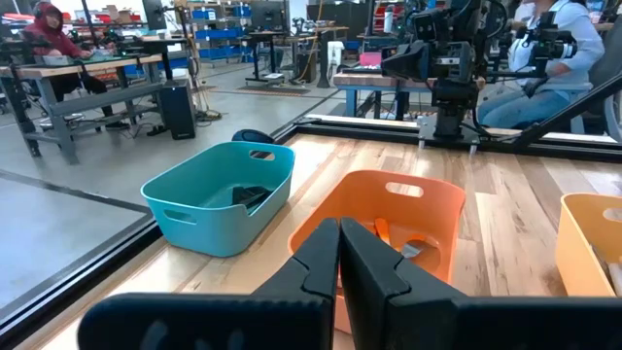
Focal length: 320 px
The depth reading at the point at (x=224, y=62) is seventeen feet.
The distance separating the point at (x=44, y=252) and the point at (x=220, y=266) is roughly seven feet.
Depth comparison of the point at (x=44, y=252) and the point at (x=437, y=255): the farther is the point at (x=44, y=252).
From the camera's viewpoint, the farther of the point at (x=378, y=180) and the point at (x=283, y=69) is the point at (x=283, y=69).
